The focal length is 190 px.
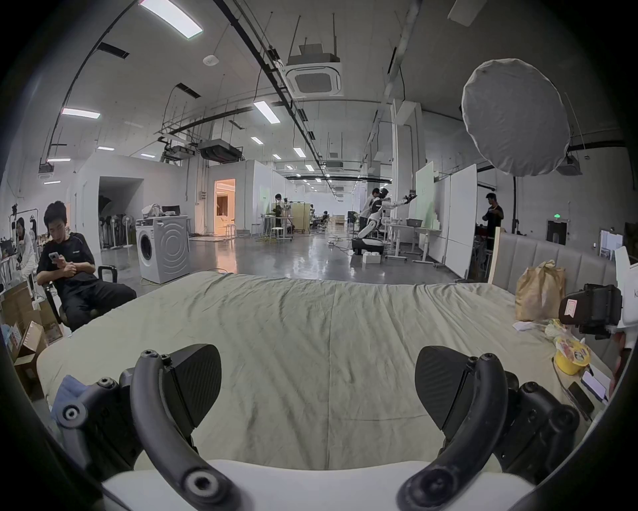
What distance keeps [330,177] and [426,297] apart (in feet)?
22.902

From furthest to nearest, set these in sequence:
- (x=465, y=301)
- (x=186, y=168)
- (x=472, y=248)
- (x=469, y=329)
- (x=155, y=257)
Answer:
(x=186, y=168), (x=472, y=248), (x=155, y=257), (x=465, y=301), (x=469, y=329)

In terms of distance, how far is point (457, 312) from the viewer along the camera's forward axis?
2.082 feet

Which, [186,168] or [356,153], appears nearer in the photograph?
[186,168]

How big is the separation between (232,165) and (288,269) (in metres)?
5.764

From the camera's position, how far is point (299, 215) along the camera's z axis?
22.939ft

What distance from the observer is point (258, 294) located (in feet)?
2.661

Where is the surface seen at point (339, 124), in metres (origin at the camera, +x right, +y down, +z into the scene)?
(0.762, -4.893, 5.929)

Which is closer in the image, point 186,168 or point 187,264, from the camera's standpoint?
point 187,264

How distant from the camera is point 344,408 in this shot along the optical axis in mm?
287

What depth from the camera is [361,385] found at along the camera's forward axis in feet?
1.138

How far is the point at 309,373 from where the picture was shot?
38.2cm

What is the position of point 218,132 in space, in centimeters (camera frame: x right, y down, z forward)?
(-367.9, -451.5, 531.9)

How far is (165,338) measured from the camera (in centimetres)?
41.1

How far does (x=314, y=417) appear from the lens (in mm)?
265

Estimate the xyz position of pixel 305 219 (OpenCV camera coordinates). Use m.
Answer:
(-0.526, -1.379, 6.987)

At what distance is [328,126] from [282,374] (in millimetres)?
7736

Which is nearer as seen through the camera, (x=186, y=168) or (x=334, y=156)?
(x=186, y=168)

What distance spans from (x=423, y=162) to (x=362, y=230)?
354.5 cm

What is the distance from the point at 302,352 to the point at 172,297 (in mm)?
664

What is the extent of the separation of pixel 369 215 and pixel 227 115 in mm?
4639

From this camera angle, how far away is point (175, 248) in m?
2.027

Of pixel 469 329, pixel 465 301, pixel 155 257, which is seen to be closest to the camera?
pixel 469 329
